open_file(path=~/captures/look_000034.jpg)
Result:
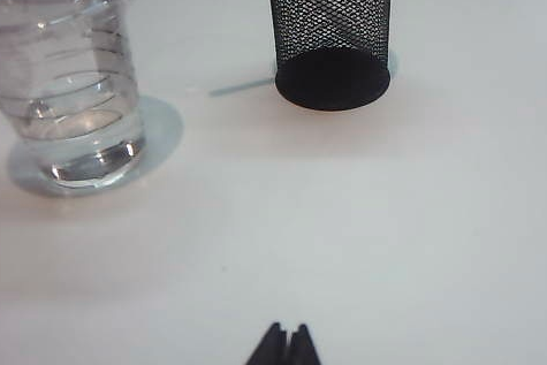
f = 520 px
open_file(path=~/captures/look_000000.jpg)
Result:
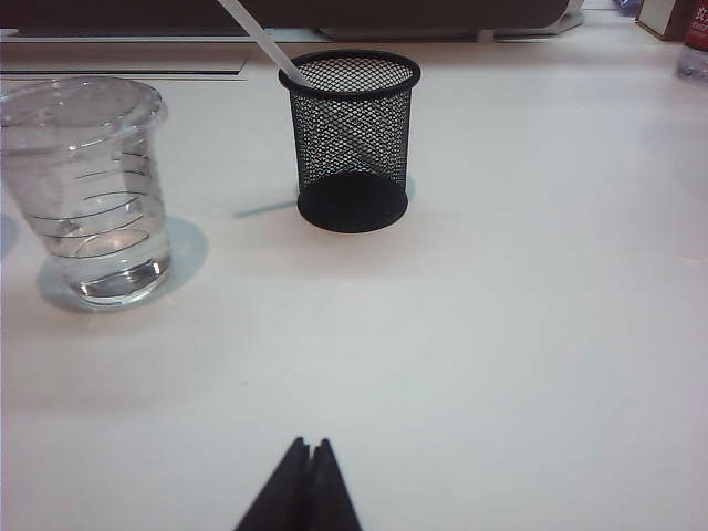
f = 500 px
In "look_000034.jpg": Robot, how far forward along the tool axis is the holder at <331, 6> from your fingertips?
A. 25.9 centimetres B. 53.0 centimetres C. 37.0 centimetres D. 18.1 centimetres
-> A.
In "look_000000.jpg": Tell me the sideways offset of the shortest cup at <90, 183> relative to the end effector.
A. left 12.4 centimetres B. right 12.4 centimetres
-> A.
